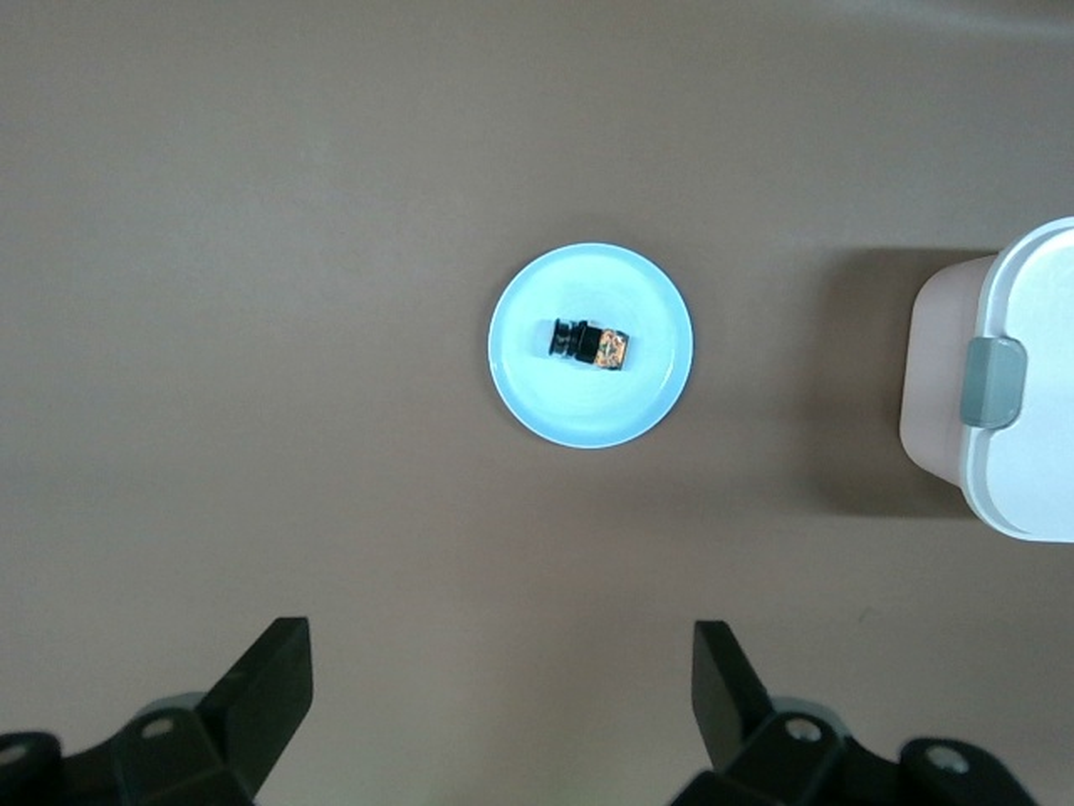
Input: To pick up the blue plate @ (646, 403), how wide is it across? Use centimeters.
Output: 18.7 centimeters
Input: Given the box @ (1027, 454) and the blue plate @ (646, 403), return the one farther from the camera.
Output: the blue plate
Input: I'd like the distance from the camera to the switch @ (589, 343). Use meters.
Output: 0.578 meters
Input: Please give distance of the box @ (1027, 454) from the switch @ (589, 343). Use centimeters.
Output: 34.3 centimeters
